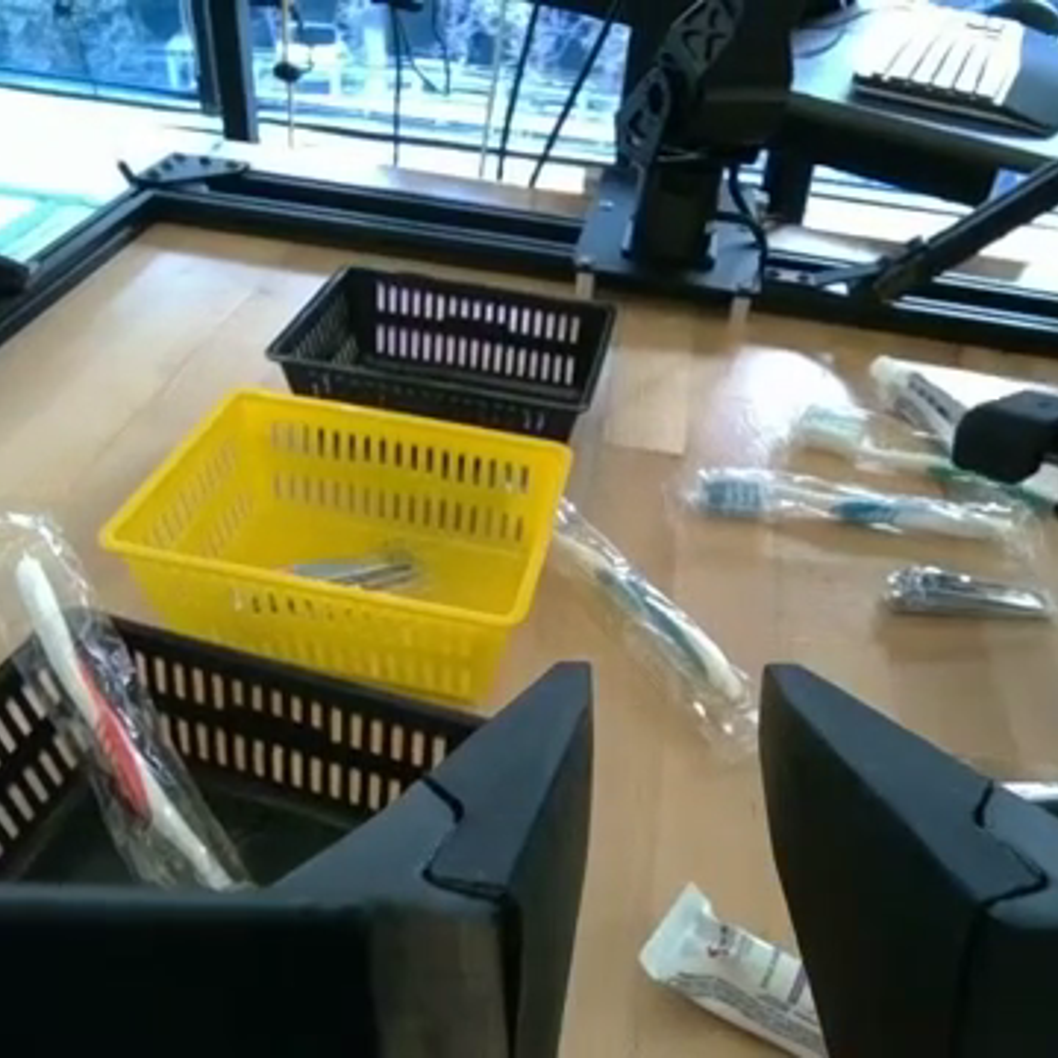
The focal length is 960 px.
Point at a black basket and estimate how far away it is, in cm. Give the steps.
Position in the image: (468, 354)
Endpoints: (292, 321), (598, 375)
Apparent size = sqrt((598 - 292)**2 + (375 - 321)**2) = 311 px
True size ~ 16.3 cm
Depth = focal length * true size / apparent size = 960 * 16.3 / 311 = 50.3 cm
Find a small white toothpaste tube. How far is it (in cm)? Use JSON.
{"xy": [709, 959], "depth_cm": 27.5}
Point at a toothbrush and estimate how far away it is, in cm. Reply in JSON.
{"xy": [127, 774], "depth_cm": 27.1}
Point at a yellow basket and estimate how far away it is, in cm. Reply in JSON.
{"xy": [298, 483], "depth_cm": 42.6}
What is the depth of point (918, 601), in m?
0.429
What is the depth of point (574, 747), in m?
0.084
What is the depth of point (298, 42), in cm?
257.8
